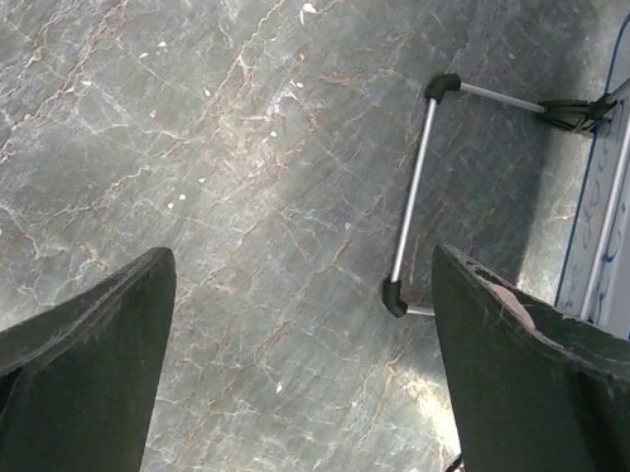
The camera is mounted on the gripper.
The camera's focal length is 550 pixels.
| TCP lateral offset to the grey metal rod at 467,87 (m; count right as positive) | 0.108 |
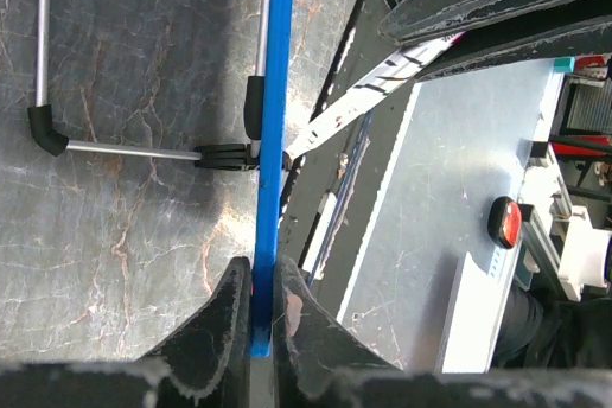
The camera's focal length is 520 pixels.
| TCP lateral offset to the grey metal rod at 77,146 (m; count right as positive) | -0.095 |
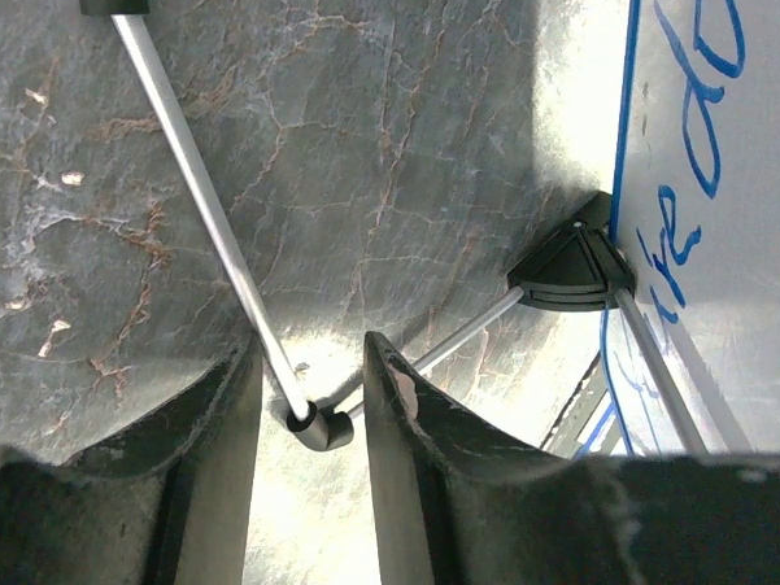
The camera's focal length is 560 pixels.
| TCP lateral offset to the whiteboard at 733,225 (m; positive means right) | 0.104 |
